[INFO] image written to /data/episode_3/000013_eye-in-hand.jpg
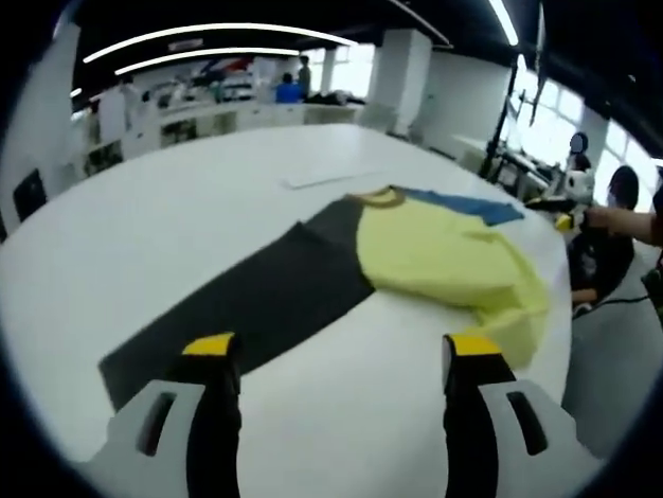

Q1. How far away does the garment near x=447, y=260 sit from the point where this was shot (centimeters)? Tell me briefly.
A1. 29.6 centimeters, roughly.

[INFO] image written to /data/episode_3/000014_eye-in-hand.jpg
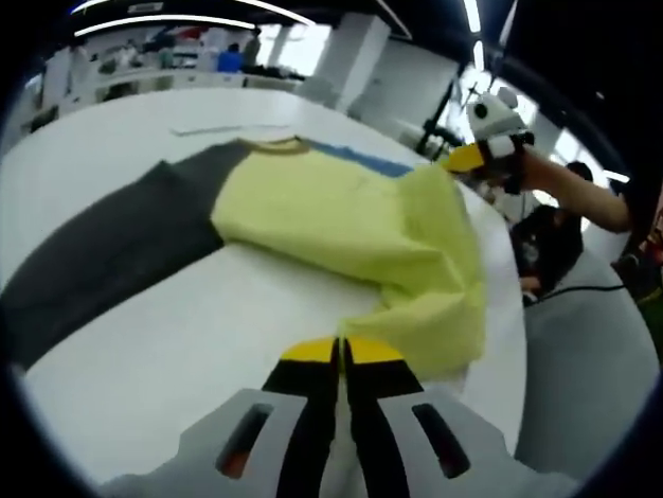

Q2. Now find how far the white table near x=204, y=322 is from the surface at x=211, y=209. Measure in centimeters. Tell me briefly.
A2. Close to 10.4 centimeters.

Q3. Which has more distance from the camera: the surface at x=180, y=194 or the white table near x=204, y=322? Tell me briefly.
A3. The surface at x=180, y=194 is deeper.

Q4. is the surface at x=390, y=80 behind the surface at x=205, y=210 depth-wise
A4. Yes.

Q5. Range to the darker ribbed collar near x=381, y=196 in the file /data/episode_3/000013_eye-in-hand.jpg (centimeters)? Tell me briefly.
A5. 41.8 centimeters, roughly.

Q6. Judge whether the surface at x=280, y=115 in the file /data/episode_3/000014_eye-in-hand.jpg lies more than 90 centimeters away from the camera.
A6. No.

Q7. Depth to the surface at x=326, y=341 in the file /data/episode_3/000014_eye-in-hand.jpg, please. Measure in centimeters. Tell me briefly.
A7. Its depth is about 10.7 centimeters.

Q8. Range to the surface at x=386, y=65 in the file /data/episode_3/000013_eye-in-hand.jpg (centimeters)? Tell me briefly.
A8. Approximately 318.7 centimeters.

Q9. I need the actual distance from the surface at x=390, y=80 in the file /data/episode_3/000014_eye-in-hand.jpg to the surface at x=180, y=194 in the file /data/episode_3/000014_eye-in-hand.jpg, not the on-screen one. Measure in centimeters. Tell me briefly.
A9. About 513.5 centimeters apart.

